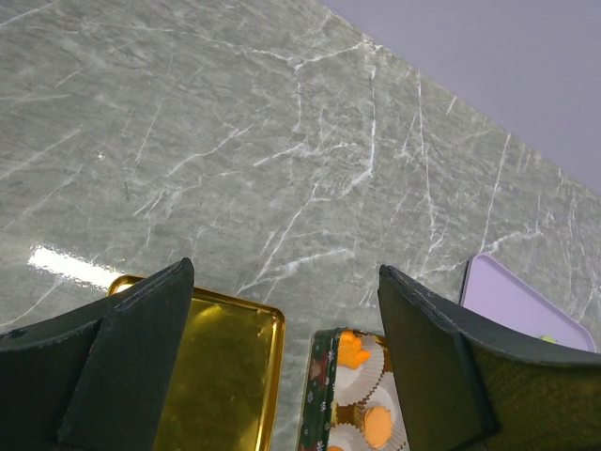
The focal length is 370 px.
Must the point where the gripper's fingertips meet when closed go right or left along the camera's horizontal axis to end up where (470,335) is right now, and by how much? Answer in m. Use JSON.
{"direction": "right", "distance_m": 0.043}

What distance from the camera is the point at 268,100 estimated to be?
485 millimetres

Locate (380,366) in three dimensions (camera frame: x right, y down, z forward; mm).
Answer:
(91, 154, 406)

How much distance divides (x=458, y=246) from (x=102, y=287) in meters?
0.487

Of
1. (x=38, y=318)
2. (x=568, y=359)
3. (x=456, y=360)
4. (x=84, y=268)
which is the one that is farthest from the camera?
(x=84, y=268)

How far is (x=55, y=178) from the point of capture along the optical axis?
34.4 cm

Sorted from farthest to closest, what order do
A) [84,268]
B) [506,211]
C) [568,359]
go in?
1. [506,211]
2. [84,268]
3. [568,359]

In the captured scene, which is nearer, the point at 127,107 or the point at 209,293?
the point at 209,293

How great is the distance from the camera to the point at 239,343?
14.65 inches

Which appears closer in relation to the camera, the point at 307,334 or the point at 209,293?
the point at 209,293

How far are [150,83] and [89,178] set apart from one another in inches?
5.35

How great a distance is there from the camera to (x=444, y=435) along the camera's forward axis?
8.3cm

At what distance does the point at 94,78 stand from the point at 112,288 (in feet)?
0.745

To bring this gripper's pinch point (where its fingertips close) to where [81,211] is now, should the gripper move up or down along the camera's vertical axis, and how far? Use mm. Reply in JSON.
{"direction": "up", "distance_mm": 33}

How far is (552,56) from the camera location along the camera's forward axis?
1.928 ft

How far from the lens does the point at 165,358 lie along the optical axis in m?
0.121

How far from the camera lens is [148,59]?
424 millimetres

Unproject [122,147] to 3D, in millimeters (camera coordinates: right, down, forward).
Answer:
(-184, -83, 380)

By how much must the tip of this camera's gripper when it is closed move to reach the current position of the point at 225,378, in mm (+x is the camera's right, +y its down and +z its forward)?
(-66, 129, 208)

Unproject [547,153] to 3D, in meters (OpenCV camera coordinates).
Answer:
(0.528, -0.158, 0.772)

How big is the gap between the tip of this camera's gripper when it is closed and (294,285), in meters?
0.277

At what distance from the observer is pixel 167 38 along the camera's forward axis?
0.444 metres

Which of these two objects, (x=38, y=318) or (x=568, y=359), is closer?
(x=568, y=359)

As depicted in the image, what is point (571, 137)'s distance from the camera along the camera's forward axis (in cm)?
72.1

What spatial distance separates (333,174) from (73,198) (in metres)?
0.305

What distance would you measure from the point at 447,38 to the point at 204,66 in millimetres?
409

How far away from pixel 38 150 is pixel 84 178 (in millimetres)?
47
